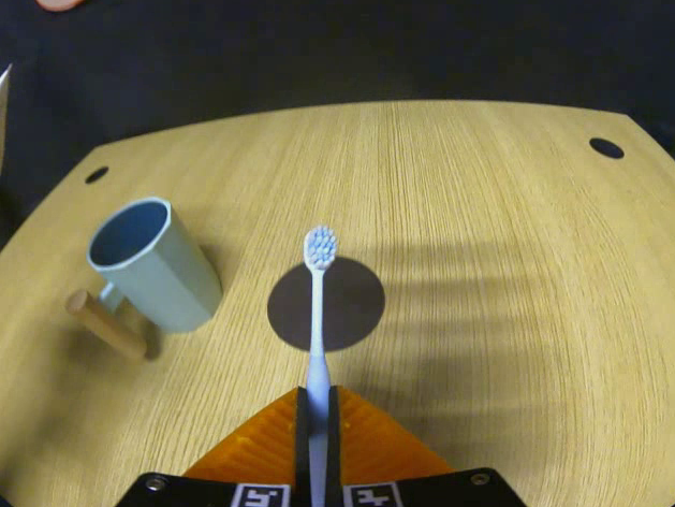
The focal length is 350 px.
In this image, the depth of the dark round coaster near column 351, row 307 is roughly 239 millimetres.
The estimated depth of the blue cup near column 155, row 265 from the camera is 199 millimetres.
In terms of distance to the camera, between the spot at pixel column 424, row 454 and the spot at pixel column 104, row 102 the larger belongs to the spot at pixel column 104, row 102.
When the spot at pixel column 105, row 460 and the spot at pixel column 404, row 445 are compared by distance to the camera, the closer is the spot at pixel column 404, row 445.
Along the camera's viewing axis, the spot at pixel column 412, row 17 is 335 millimetres out.
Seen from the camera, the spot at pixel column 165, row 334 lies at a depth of 244 millimetres.
